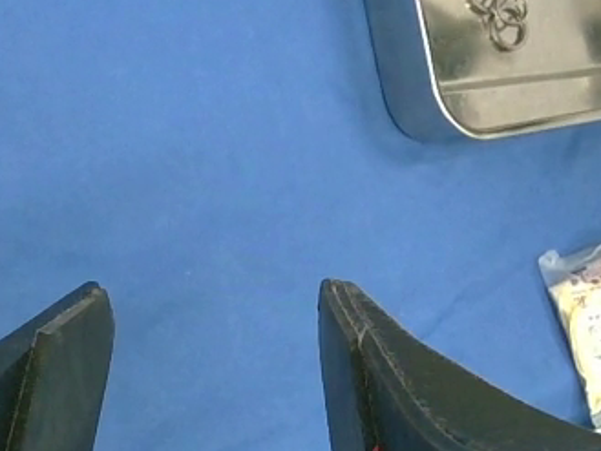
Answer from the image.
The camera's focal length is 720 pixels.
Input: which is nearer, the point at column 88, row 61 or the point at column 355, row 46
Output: point at column 88, row 61
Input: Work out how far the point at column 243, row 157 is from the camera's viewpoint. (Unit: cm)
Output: 32.6
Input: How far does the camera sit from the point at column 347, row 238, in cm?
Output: 35.2
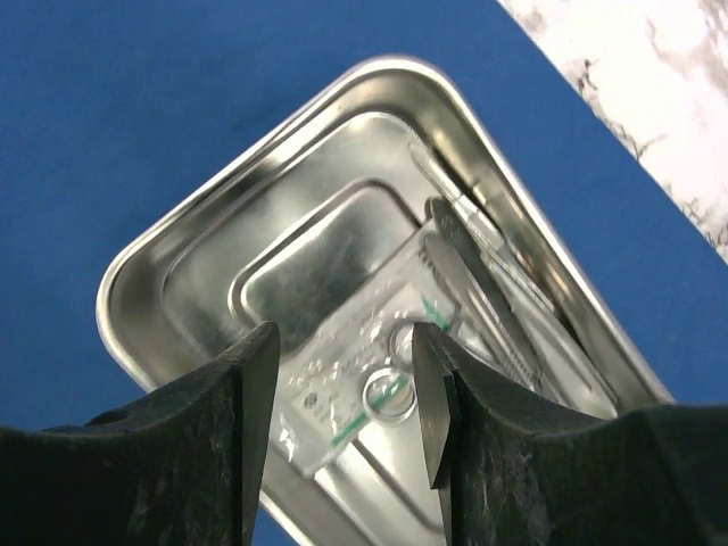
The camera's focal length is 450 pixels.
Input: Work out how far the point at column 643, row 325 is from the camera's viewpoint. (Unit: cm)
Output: 23.1
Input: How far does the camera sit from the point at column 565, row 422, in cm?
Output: 6.6
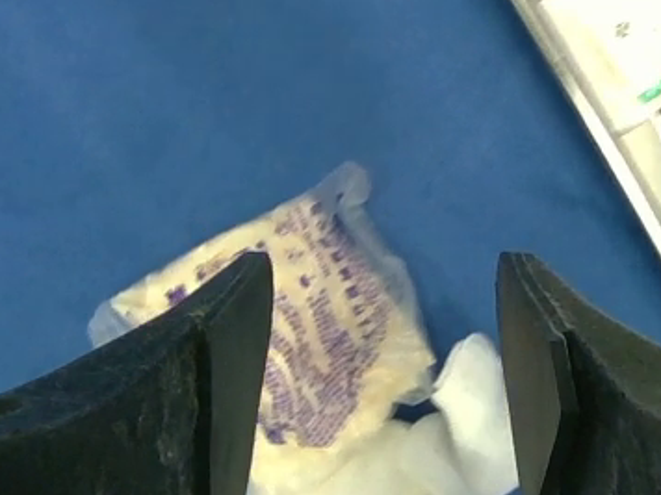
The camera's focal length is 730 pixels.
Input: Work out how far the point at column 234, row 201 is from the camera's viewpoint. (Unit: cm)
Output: 25.6
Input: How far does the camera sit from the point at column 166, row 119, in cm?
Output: 25.3
